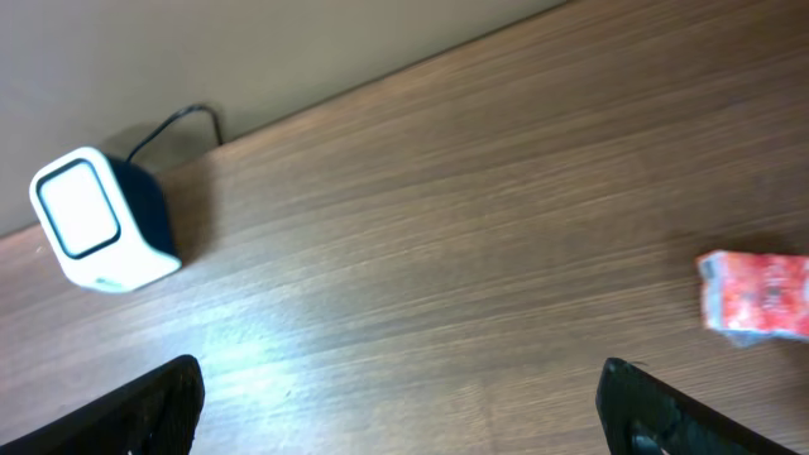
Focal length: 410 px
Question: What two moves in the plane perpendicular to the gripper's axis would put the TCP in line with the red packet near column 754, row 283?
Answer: You'd move 8.9 in right and 2.8 in down.

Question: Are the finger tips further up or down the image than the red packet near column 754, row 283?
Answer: The finger tips are further down in the image.

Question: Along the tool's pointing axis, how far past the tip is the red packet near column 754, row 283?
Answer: The red packet near column 754, row 283: 6.0 in.

